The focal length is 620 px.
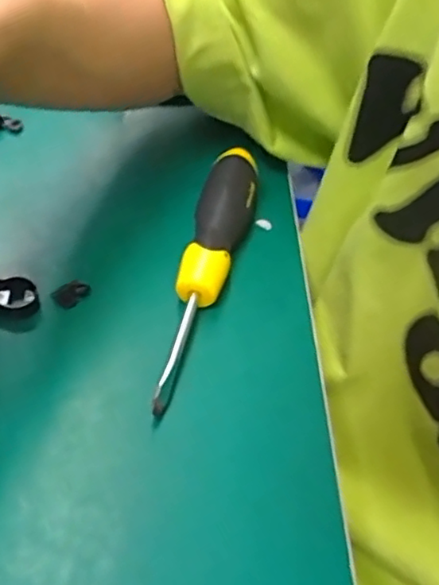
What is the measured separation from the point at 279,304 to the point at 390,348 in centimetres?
6.5

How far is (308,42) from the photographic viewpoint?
12.77 inches

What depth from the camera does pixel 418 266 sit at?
320 mm

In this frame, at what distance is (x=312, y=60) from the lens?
0.330m

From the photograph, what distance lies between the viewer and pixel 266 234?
379mm

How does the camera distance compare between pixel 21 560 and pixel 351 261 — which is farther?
pixel 351 261

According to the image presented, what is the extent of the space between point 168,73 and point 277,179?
0.109 meters

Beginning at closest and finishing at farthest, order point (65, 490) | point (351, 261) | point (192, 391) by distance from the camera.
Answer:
point (65, 490)
point (192, 391)
point (351, 261)

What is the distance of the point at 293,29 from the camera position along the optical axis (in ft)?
1.055

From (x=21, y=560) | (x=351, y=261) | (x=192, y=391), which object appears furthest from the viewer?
(x=351, y=261)

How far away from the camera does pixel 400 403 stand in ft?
1.137

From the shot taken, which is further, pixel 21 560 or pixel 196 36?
pixel 196 36

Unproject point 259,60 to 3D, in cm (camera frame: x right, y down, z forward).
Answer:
(2.1, -12.6, 33.7)

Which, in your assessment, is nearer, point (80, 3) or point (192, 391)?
point (80, 3)

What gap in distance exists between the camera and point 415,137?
286 millimetres

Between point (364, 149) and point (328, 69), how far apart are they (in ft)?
0.151

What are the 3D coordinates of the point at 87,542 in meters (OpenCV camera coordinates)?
(-0.054, 0.102, 0.247)

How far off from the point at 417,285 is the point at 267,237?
0.096 meters

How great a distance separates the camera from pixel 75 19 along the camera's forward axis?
244 mm

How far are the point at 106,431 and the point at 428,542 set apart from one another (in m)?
0.177

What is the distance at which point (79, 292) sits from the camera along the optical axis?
319mm

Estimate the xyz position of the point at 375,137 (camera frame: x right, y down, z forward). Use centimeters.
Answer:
(8.1, -8.1, 32.9)
